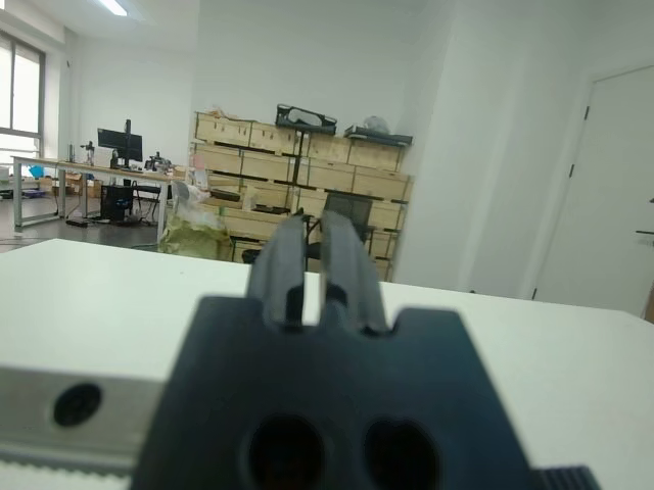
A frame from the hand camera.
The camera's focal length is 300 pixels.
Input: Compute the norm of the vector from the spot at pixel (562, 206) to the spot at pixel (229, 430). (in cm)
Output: About 293.6 cm.
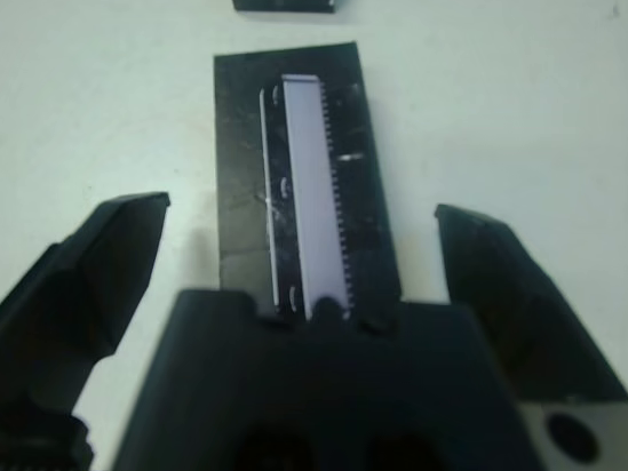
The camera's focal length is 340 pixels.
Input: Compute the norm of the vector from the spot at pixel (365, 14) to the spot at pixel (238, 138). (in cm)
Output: About 10.1 cm.
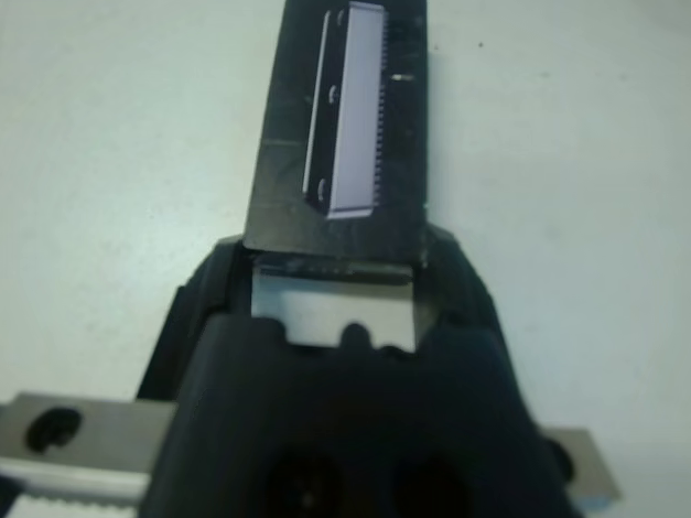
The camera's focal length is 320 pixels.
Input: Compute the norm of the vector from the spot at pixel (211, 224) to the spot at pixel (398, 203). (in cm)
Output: About 7.3 cm.
